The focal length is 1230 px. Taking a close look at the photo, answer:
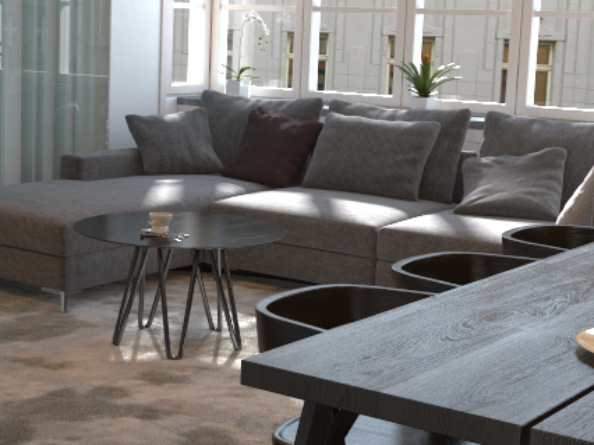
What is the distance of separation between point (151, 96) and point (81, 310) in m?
2.33

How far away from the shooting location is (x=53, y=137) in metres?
6.73

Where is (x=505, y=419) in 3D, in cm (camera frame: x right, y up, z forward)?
(33, -31, 197)

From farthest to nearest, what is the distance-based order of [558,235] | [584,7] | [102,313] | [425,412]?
[584,7]
[102,313]
[558,235]
[425,412]

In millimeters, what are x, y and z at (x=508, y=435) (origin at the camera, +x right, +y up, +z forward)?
(327, -332, 1957)

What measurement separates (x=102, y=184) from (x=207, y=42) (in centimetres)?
187

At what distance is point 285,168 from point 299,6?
1.35m

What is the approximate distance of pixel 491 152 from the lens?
6099mm

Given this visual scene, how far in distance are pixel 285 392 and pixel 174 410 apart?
1.93 meters

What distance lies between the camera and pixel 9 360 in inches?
178

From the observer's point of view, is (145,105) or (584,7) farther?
(584,7)

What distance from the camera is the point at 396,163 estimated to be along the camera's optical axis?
618 cm

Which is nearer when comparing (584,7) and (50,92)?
(50,92)

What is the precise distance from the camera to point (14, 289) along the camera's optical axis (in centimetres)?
571

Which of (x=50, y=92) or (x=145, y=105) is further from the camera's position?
(x=145, y=105)

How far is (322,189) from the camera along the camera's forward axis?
641cm

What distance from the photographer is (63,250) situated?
5251mm

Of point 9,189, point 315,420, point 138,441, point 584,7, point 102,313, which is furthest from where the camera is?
point 584,7

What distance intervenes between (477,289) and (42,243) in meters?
2.81

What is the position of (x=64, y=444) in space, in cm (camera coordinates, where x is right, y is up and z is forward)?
(-70, -67, 367)

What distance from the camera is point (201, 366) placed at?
4588 mm

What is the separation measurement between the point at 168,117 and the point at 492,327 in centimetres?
452

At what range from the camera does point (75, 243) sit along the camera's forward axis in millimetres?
5300
